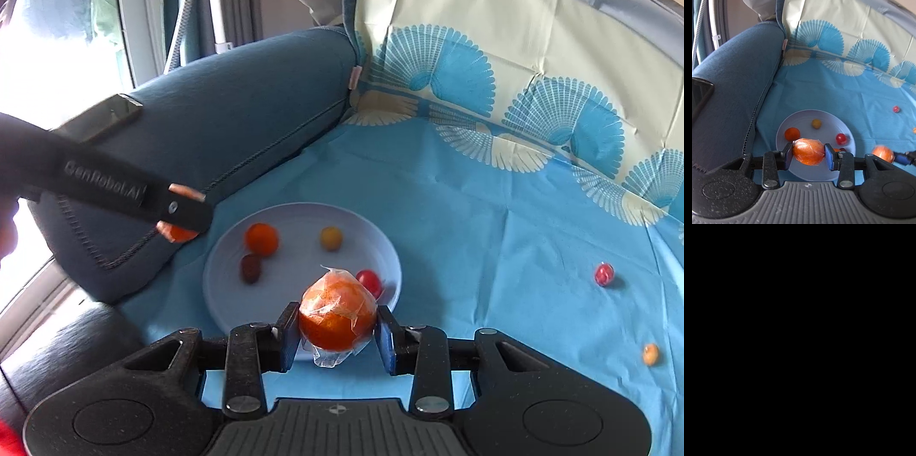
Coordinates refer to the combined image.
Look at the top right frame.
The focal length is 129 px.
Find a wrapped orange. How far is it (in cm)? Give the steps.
Position in the image: (808, 154)
Edge pixels: (806, 165), (810, 139)
Span in pixels = √((810 − 806)² + (165 − 139)²) = 26 px
Actual span ≈ 2.9 cm
Distance from the camera = focal length × actual span ÷ span in pixels = 129 × 2.9 ÷ 26 = 14.4 cm
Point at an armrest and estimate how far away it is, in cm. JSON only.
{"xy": [735, 77], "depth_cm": 22.8}
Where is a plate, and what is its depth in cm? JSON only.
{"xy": [795, 172], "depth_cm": 24.7}
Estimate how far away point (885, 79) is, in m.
0.611
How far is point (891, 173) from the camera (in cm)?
6.1
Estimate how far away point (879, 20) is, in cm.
44.0
